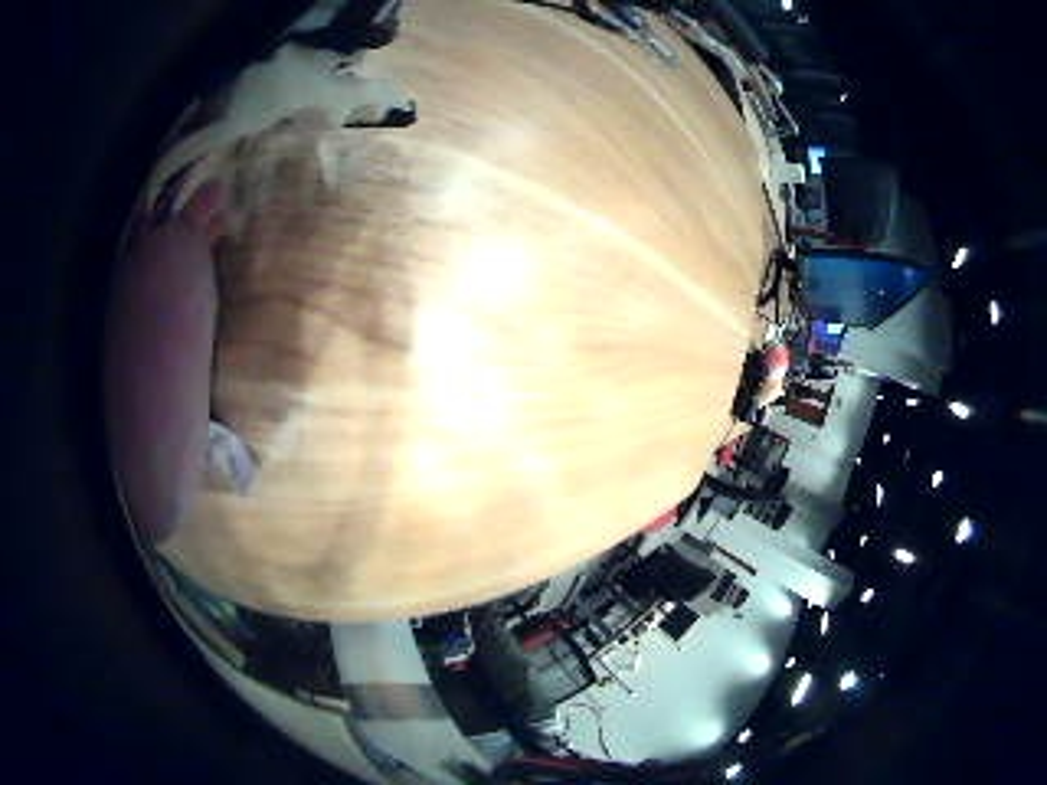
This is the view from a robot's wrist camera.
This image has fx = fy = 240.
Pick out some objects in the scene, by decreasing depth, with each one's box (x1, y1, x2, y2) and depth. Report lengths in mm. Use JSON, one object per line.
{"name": "red object", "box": [717, 435, 743, 468], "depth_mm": 1744}
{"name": "red object", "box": [641, 507, 677, 533], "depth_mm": 1122}

